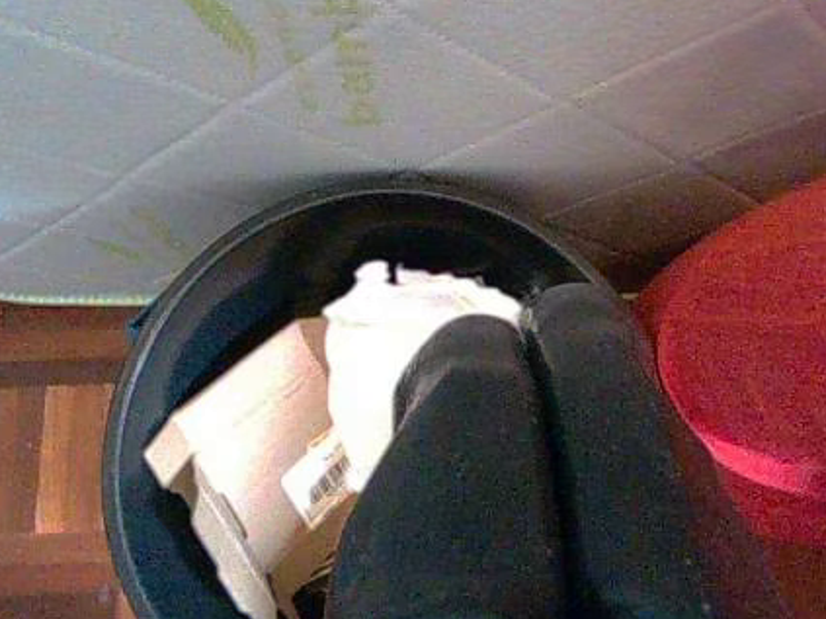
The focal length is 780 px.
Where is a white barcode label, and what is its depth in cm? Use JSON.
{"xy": [315, 483], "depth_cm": 53.5}
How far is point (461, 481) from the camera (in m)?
0.06
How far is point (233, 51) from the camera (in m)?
0.30
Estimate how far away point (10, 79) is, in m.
0.31
